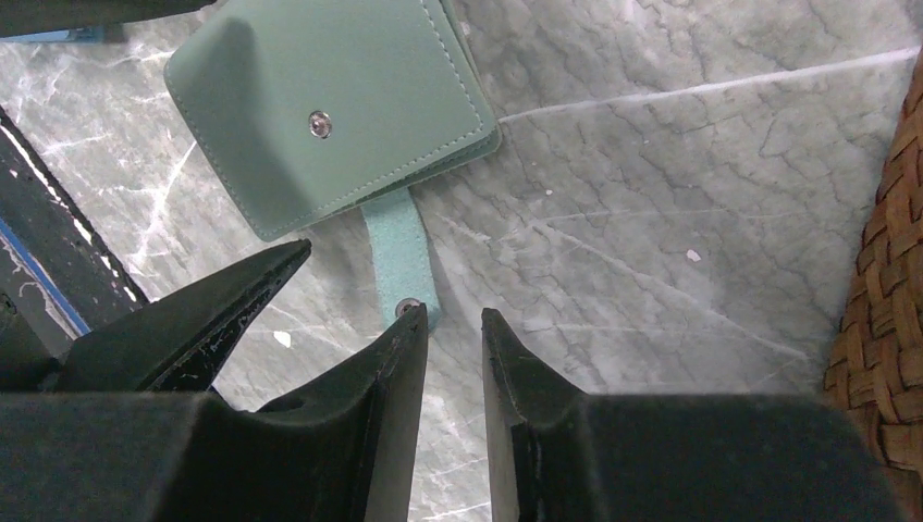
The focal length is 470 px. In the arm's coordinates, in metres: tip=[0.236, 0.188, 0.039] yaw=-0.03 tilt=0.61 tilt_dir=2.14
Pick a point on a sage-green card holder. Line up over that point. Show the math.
Sage-green card holder: pixel (324, 87)
Going straight down, the gripper lands at: (483, 282)
Offset right in the picture ≈ -0.044 m
Offset up in the picture ≈ 0.068 m
Picture right, in the arm's axes = (cos(yaw), sin(yaw)) = (cos(-0.03), sin(-0.03)) = (1.000, -0.030)
Picture up, in the arm's axes = (-sin(yaw), cos(yaw)) = (0.030, 1.000)
Move = offset right * picture right + offset up * picture up = -0.044 * (1.000, -0.030) + 0.068 * (0.030, 1.000) = (-0.042, 0.069) m
New position = tip + move = (0.236, 0.188) + (-0.042, 0.069) = (0.194, 0.257) m
Length of the move = sqrt((-0.042)^2 + 0.069^2) = 0.081 m
Lined up before moving (within 0.02 m)? 0.081 >= 0.02, so no
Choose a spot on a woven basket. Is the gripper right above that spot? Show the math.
Woven basket: pixel (873, 380)
Going straight down, the gripper lands at: (483, 282)
Offset right in the picture ≈ 0.109 m
Offset up in the picture ≈ 0.004 m
Picture right, in the arm's axes = (cos(yaw), sin(yaw)) = (cos(-0.03), sin(-0.03)) = (1.000, -0.030)
Picture up, in the arm's axes = (-sin(yaw), cos(yaw)) = (0.030, 1.000)
Move = offset right * picture right + offset up * picture up = 0.109 * (1.000, -0.030) + 0.004 * (0.030, 1.000) = (0.109, 0.001) m
New position = tip + move = (0.236, 0.188) + (0.109, 0.001) = (0.345, 0.189) m
Length of the move = sqrt(0.109^2 + 0.001^2) = 0.109 m
Lined up (within 0.02 m)? 0.109 >= 0.02, so no
